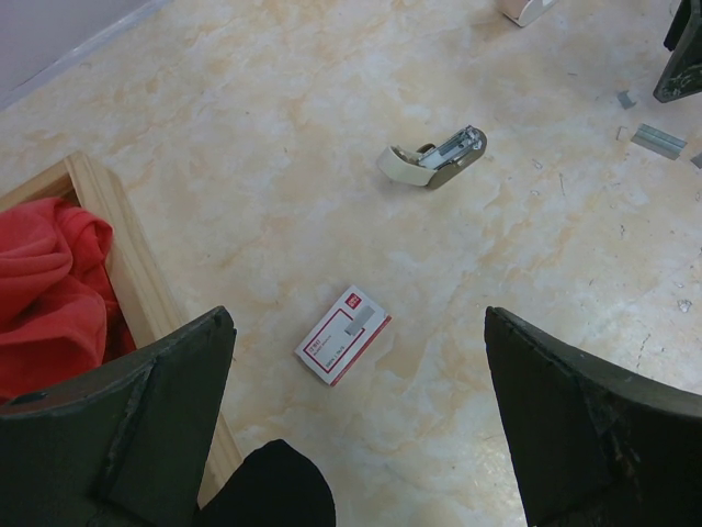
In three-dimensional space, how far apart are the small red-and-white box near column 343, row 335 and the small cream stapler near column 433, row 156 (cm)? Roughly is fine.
~16 centimeters
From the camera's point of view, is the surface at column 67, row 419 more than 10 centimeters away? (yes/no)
no
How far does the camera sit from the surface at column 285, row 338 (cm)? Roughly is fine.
~34 centimeters
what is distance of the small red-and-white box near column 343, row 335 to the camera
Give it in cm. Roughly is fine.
~32 centimeters
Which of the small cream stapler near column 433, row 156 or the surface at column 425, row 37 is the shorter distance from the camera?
the small cream stapler near column 433, row 156
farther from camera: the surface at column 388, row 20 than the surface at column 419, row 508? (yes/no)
yes
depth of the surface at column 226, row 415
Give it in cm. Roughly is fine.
~33 centimeters
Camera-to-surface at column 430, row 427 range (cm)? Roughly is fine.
~30 centimeters
